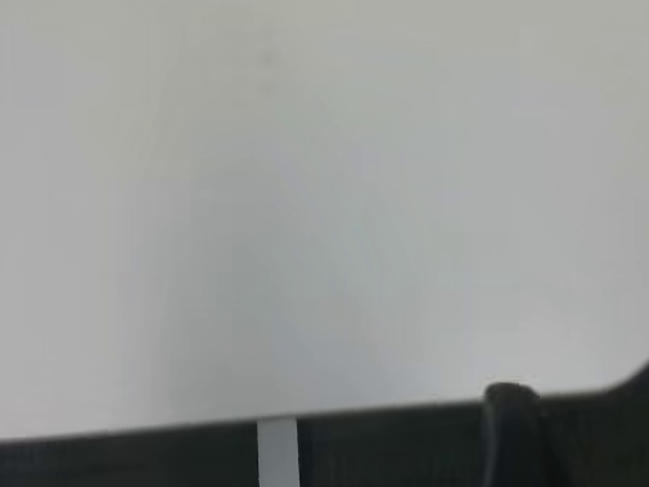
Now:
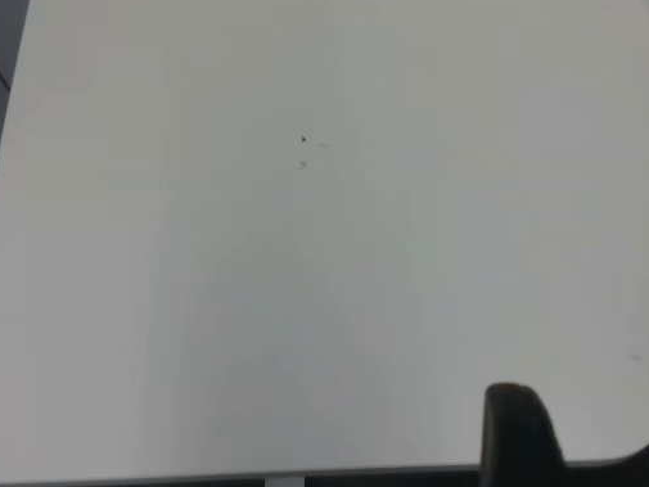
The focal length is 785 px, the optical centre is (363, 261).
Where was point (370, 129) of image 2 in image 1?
[331, 42]
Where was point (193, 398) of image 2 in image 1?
[165, 340]
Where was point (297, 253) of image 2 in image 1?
[262, 182]
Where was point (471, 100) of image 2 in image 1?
[437, 5]
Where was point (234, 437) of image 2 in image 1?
[210, 377]
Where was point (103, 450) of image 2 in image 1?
[76, 398]
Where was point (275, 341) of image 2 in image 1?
[245, 276]
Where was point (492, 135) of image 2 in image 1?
[462, 43]
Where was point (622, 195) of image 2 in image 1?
[599, 102]
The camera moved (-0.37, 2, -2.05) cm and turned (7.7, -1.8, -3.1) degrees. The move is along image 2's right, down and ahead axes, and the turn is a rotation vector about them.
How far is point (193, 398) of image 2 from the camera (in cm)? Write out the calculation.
Same point in image 1: (165, 340)
Lens distortion: small
Corrected for the turn = (165, 340) rotated by (-7.7, 1.8, 3.1) degrees = (180, 437)
Parallax in y = 437 - 398 = 39 px
Pixels from centre = 437 - 261 = 176 px
Depth = (focal length * move down - pixels from centre * move ahead) / parallax = (785 * 2 - 176 * (-2.05)) / 39 = (1570 - (-360.8)) / 39 = 1930.8 / 39 = 49.5 cm
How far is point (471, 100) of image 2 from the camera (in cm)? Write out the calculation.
Same point in image 1: (437, 5)
Lens distortion: small
Corrected for the turn = (437, 5) rotated by (-7.7, 1.8, 3.1) degrees = (470, 122)
Parallax in y = 122 - 100 = 22 px
Pixels from centre = 122 - 261 = -139 px
Depth = (focal length * move down - pixels from centre * move ahead) / parallax = (785 * 2 - (-139) * (-2.05)) / 22 = (1570 - 284.95) / 22 = 1285.05 / 22 = 58.4 cm
